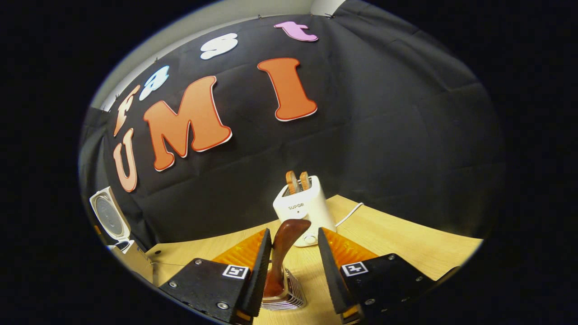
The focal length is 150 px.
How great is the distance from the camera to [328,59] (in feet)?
1.559

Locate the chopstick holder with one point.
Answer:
(284, 293)

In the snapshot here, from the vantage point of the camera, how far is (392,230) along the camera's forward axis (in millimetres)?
256

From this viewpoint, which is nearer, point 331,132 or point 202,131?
point 202,131

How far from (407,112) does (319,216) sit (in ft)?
1.568

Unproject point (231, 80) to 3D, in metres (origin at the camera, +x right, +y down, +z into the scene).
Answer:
(-0.216, -0.356, 0.412)

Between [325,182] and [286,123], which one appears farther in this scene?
[325,182]

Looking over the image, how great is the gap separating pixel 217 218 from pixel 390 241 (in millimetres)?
580

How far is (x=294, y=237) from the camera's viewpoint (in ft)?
0.409

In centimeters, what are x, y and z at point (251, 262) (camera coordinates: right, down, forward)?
(-2.9, 8.1, 8.2)

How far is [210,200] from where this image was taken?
0.470 metres

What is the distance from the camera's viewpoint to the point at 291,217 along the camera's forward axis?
0.302m

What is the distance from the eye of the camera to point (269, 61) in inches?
16.84

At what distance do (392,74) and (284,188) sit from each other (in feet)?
2.067

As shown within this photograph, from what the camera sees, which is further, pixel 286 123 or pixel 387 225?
pixel 286 123

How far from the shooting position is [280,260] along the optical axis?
0.128 m

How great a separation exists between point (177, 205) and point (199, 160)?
0.814ft

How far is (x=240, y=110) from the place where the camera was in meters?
0.438

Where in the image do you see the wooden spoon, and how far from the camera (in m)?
[282, 253], 0.127 m
